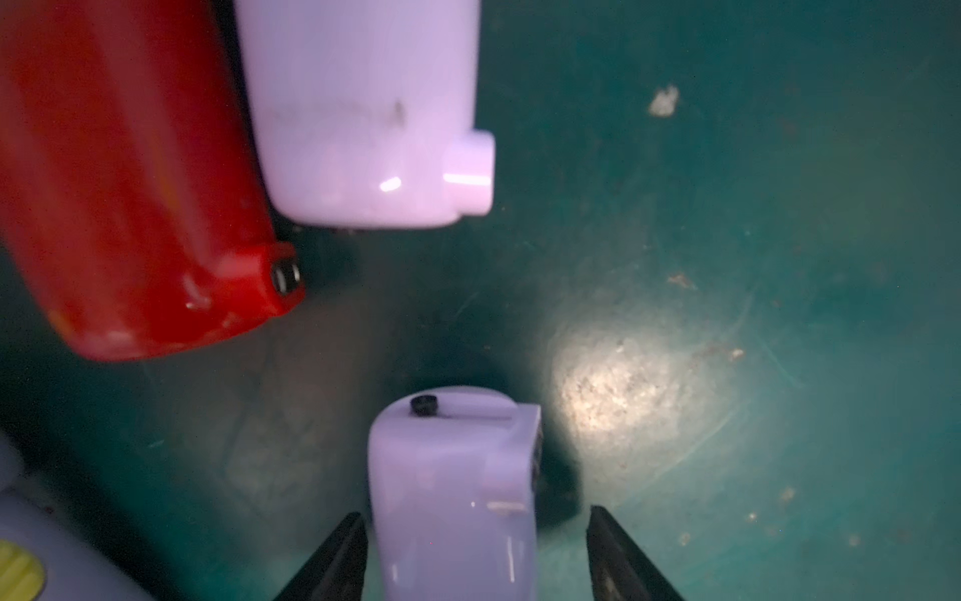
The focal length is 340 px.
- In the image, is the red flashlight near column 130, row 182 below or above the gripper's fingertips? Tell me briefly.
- The red flashlight near column 130, row 182 appears above the gripper's fingertips in the image.
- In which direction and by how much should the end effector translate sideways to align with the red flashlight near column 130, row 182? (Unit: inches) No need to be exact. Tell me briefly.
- Estimate: 2 in to the left.
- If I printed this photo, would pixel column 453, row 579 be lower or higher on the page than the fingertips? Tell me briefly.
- In the photo, pixel column 453, row 579 appears lower than the fingertips.
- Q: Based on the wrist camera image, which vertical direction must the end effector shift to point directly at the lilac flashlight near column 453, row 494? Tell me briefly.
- Up, toward the lilac flashlight near column 453, row 494.
